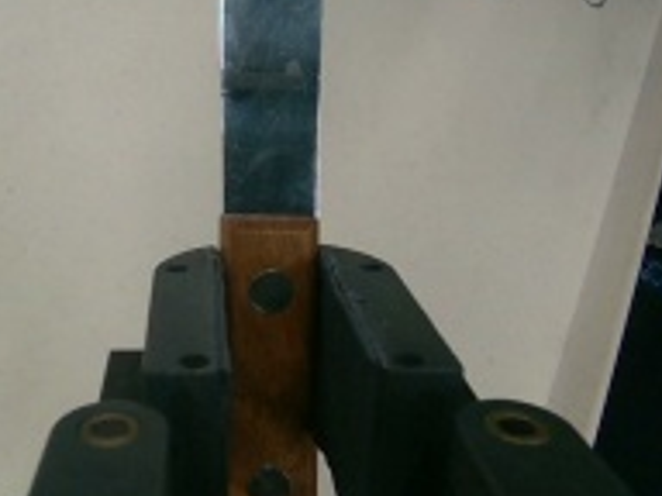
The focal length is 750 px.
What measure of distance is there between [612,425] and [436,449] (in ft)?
0.667

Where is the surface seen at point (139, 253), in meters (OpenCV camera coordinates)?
(-0.049, 0.001, 0.187)

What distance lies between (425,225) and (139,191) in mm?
90

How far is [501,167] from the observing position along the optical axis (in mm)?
260

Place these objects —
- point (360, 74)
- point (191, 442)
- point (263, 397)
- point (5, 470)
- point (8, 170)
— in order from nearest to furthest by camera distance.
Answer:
1. point (191, 442)
2. point (263, 397)
3. point (5, 470)
4. point (8, 170)
5. point (360, 74)

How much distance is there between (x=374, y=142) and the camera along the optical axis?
237 millimetres

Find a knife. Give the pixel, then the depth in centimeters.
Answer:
[270,191], 9.5 centimeters

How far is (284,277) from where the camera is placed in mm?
93

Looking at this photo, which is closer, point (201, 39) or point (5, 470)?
point (5, 470)

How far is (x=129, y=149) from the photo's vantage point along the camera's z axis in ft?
0.640

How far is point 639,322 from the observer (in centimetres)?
27.7

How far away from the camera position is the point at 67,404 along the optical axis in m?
0.166

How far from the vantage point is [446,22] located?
27.2cm

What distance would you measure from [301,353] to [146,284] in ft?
0.331

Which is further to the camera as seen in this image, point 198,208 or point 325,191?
point 325,191

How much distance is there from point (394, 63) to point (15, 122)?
4.97 inches

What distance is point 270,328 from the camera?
93 mm

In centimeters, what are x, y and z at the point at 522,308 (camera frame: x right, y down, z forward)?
(5.8, 1.9, 24.3)
